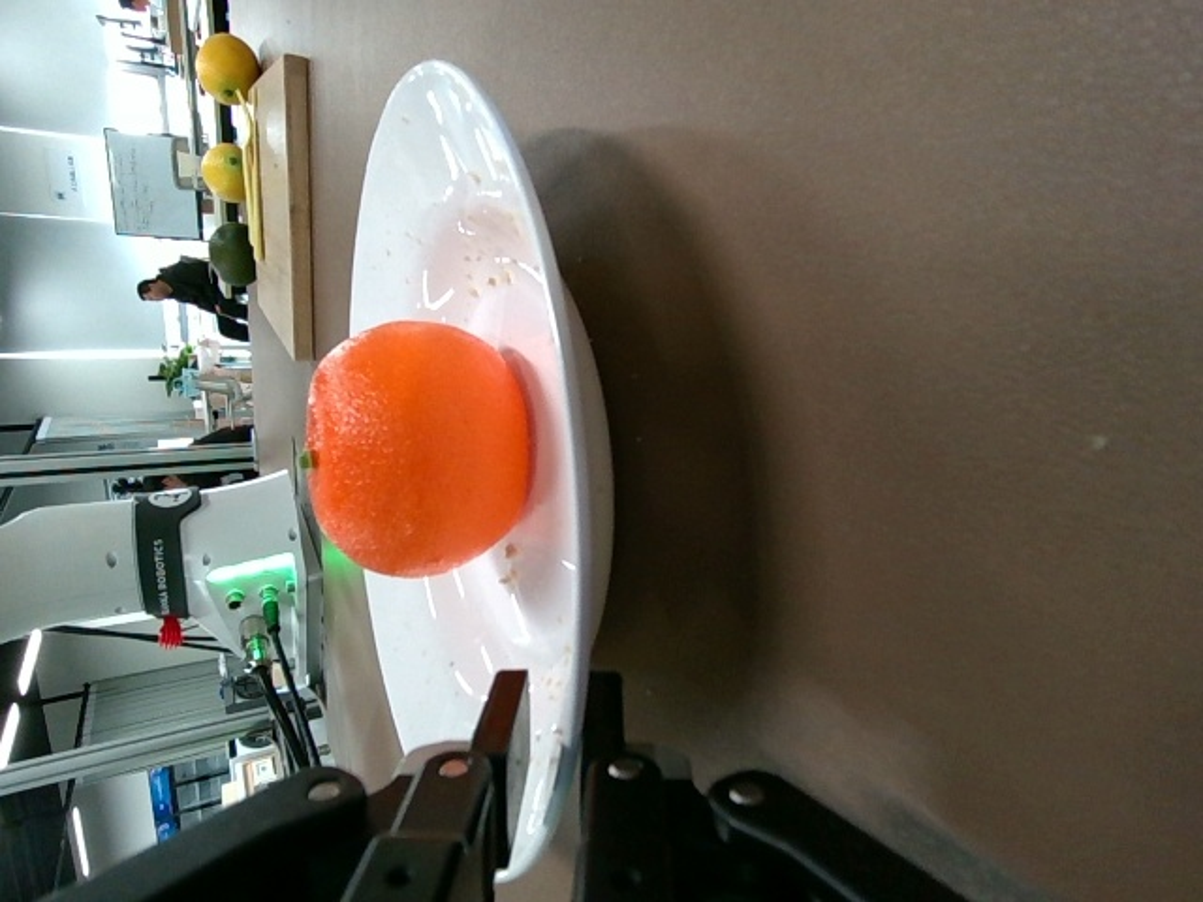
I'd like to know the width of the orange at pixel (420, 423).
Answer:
~60mm
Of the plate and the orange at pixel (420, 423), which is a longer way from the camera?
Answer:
The plate
